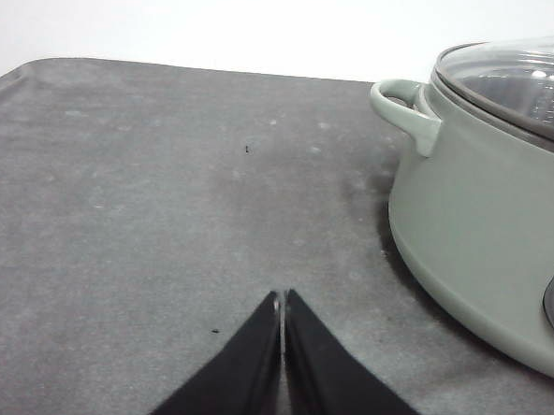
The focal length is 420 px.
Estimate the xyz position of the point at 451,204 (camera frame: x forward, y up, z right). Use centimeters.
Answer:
(23.6, 0.2, 9.8)

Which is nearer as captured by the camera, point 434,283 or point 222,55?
point 434,283

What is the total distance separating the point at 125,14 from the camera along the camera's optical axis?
65.4 cm

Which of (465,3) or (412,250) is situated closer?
(412,250)

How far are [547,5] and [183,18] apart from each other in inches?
22.45

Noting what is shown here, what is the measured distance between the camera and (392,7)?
2.148 feet

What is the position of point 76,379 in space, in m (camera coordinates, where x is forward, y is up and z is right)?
(0.230, -0.091, -0.106)

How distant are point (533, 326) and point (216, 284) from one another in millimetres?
190

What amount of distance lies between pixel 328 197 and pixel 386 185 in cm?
6.9

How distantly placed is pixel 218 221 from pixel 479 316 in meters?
0.207

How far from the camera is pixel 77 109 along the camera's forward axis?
525 millimetres

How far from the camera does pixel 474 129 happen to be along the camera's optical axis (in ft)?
0.714

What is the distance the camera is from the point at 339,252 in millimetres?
333

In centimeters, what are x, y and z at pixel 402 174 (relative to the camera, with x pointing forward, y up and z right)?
(29.8, 2.3, 8.9)

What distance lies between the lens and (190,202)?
37.7 centimetres

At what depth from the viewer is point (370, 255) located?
332 millimetres

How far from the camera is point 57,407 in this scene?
8.52 inches

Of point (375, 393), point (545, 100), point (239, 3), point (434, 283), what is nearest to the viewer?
point (375, 393)

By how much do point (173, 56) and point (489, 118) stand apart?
591 millimetres

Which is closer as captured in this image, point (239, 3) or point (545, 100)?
point (545, 100)

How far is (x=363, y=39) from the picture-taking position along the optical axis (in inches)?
26.91

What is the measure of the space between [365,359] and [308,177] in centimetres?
21.7

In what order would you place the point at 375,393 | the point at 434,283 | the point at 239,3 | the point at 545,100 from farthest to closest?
the point at 239,3 > the point at 545,100 > the point at 434,283 > the point at 375,393
